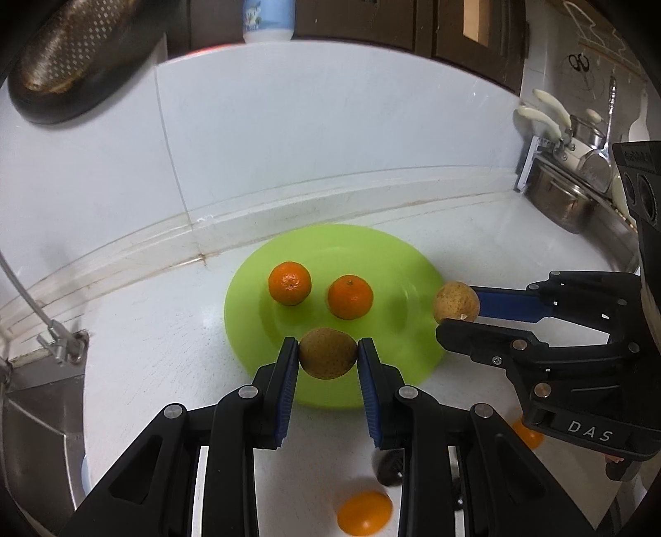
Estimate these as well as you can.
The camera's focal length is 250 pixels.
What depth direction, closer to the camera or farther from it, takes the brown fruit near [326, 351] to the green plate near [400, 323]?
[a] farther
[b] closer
[a]
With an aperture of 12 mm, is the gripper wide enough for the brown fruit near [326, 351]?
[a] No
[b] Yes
[a]
